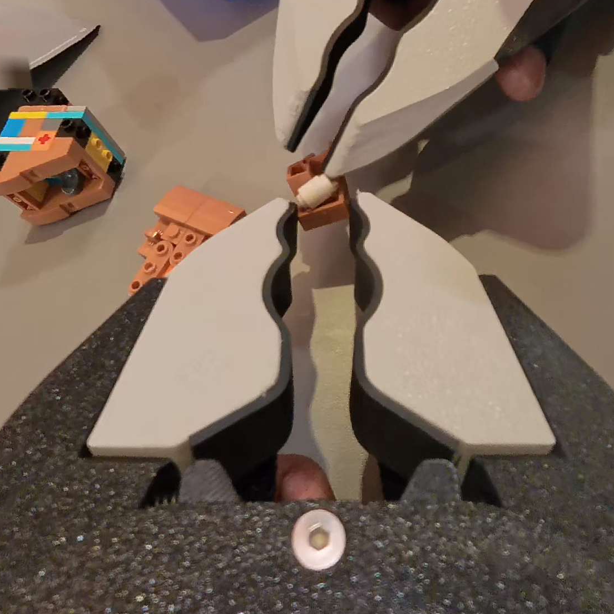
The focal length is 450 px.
Operator: Estimate depth: the surface at 433,96.
Robot: Approx. 11.2 centimeters.
Operator: distance camera the surface at 529,11
Robot: Approx. 10.2 centimeters.
Operator: distance from camera to the surface at 189,238?
Robot: Approx. 17.0 centimeters.
Operator: The surface at 128,44 — depth?
Robot: Approx. 22.8 centimeters.
Operator: Would the surface at 250,293 be farther from the viewpoint than the surface at 500,208?
Robot: No.
Operator: The surface at 404,461 is how far from the surface at 433,96?
Robot: Approx. 9.1 centimeters.
